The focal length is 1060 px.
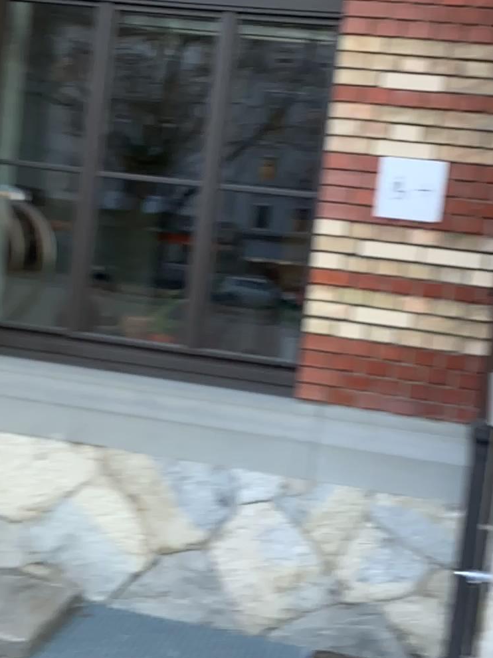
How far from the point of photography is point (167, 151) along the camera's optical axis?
16.0ft

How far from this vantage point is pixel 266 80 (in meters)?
4.83

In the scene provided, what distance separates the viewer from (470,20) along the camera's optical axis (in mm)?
4331

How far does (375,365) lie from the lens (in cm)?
451

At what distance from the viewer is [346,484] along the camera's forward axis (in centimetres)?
445

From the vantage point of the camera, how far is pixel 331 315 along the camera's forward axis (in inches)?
178

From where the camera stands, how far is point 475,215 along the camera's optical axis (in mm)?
4312

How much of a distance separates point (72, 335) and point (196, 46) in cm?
145

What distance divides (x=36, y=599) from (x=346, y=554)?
1285 mm

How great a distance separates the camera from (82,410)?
465 cm

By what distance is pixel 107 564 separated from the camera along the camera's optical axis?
4.65m

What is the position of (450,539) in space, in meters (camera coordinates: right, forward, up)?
(0.83, 4.39, -0.86)

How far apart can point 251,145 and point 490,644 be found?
7.77 feet

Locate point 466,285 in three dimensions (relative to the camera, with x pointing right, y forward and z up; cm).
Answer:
(90, 438, 18)

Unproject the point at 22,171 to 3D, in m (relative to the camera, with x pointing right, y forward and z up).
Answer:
(-1.05, 4.92, 0.74)
